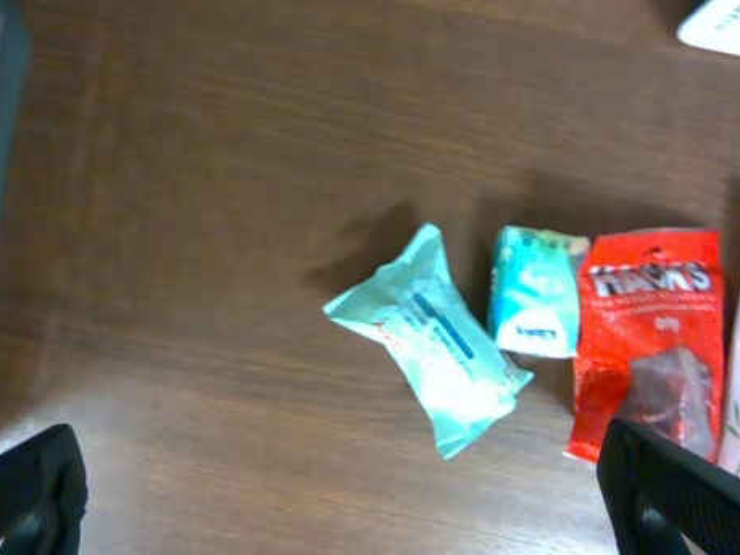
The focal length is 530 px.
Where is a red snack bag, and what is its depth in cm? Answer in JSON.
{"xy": [650, 352], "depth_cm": 30.4}
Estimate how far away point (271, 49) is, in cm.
34.1
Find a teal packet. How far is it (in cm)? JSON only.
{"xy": [405, 310], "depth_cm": 30.8}
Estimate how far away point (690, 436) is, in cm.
30.9
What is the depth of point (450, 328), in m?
0.30
